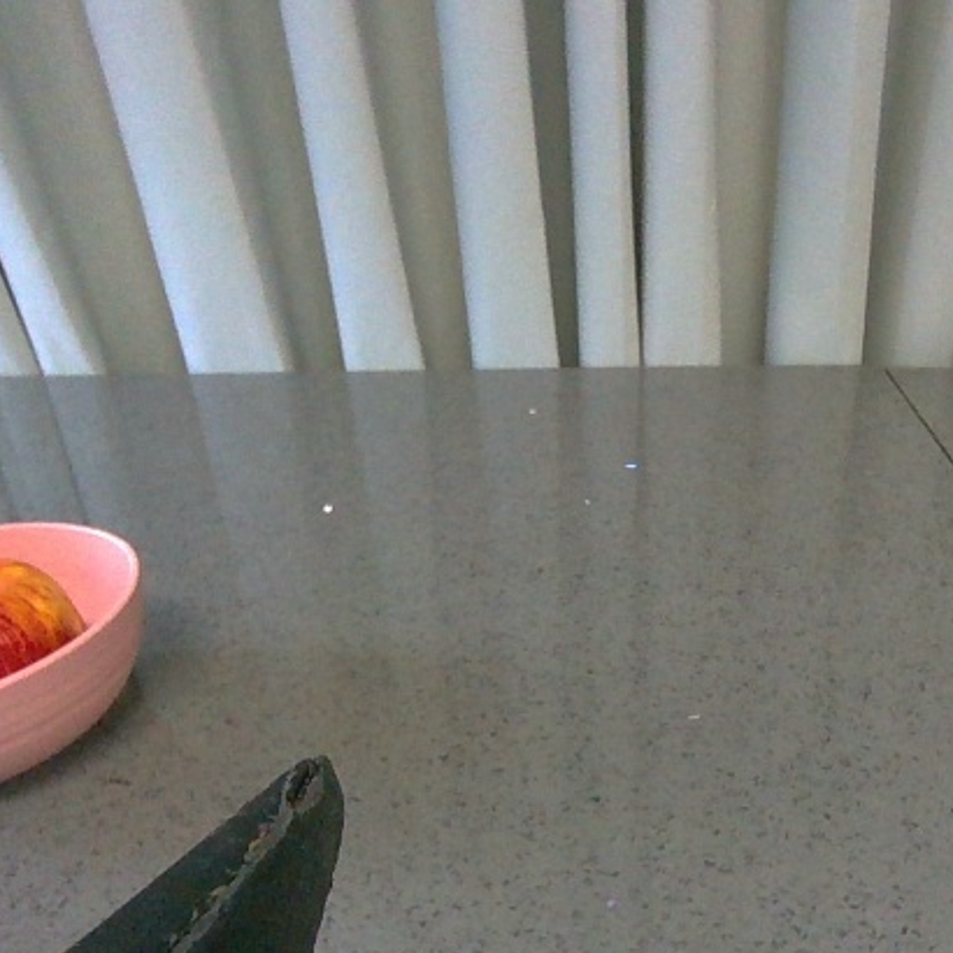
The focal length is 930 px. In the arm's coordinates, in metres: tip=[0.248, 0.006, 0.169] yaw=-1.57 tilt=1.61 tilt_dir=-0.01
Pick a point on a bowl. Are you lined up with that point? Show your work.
Bowl: at (8, 712)
Where the gripper would land if lowered vertically: below the picture
Error right in the picture ≈ -0.206 m
Error up in the picture ≈ 0.162 m
Picture right, in the arm's axes = (cos(yaw), sin(yaw)) = (cos(-1.57), sin(-1.57)) = (0.001, -1.000)
Picture up, in the arm's axes = (-sin(yaw), cos(yaw)) = (1.000, 0.001)
Move = error right * picture right + error up * picture up = -0.206 * (0.001, -1.000) + 0.162 * (1.000, 0.001) = (0.162, 0.206) m
Target = tip + move = (0.248, 0.006) + (0.162, 0.206) = (0.410, 0.212) m
Distance to move = sqrt(0.162^2 + 0.206^2) = 0.262 m
Lined up (within 0.02 m)? 0.262 >= 0.02, so no
